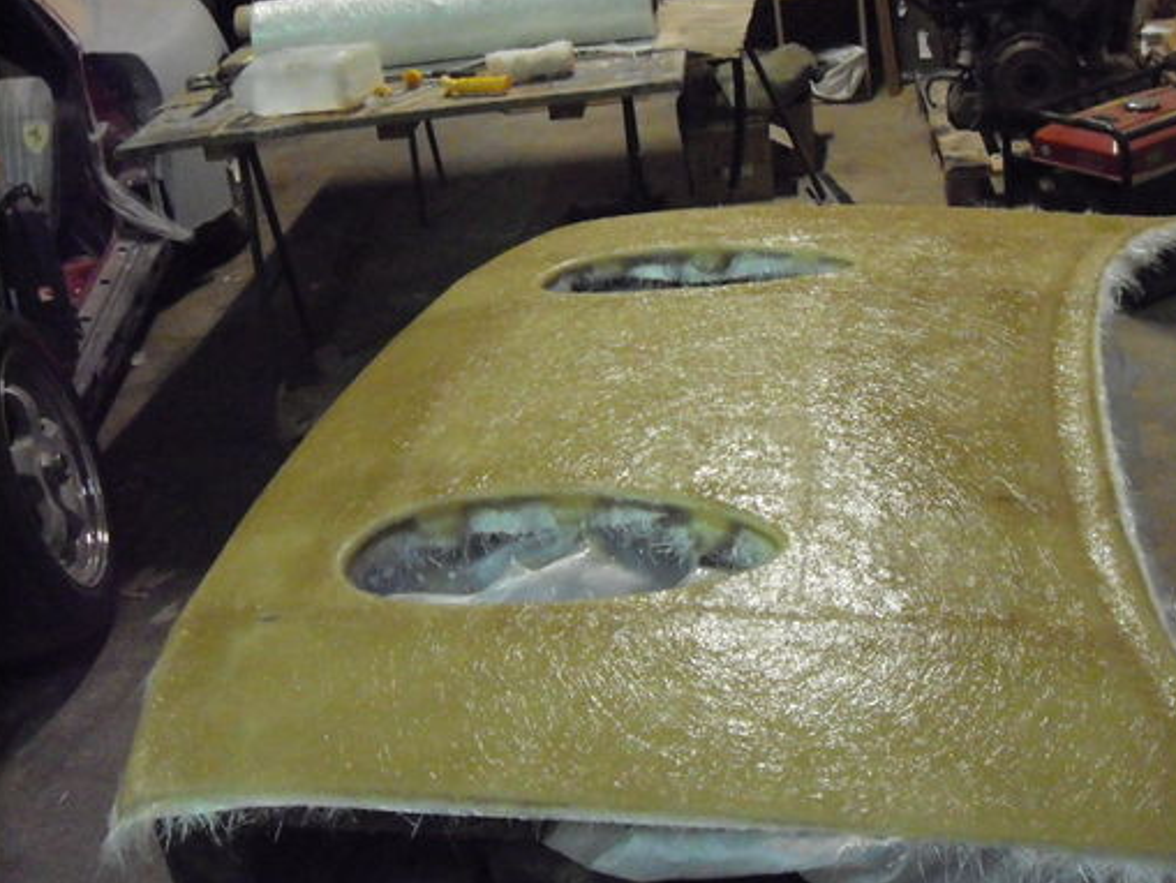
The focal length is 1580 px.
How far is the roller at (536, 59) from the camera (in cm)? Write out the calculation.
Edges: (485, 70), (576, 54)
True size ≈ 22.0 cm
Size in pixels = sqrt((576 - 485)^2 + (70 - 54)^2) = 92 px
Depth = focal length * true size / size in pixels = 1580 * 22.0 / 92 = 377.8 cm
